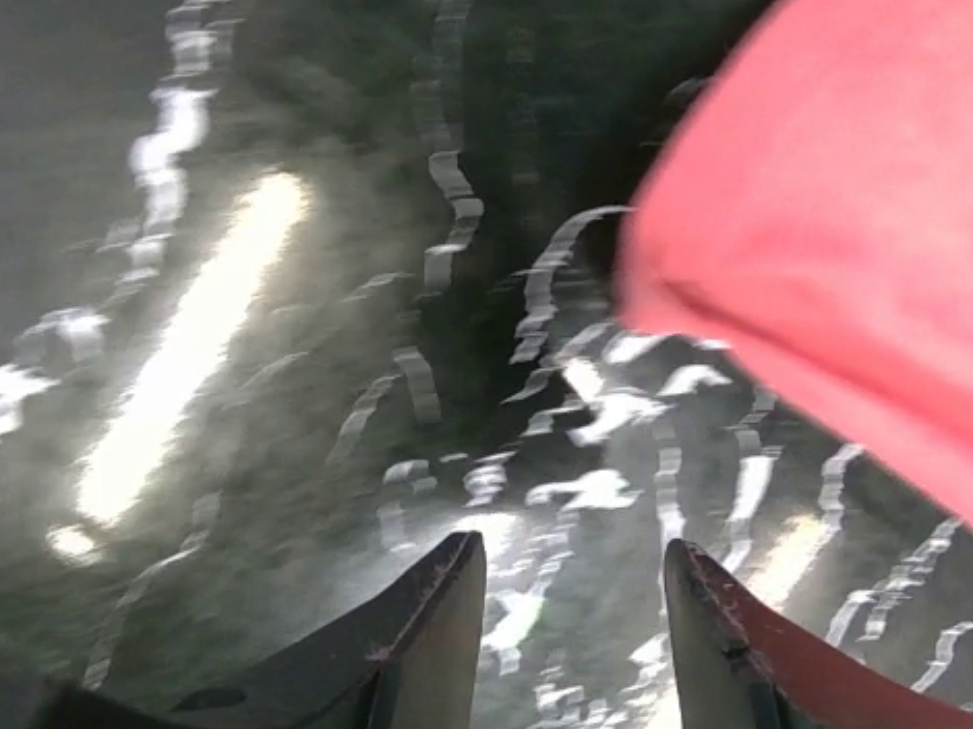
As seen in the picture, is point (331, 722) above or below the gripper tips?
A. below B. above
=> A. below
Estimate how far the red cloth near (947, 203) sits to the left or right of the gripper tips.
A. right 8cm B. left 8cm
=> A. right 8cm
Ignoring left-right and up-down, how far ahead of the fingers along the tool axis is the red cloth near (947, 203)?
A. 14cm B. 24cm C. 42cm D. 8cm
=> D. 8cm
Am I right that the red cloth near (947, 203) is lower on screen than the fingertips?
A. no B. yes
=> A. no
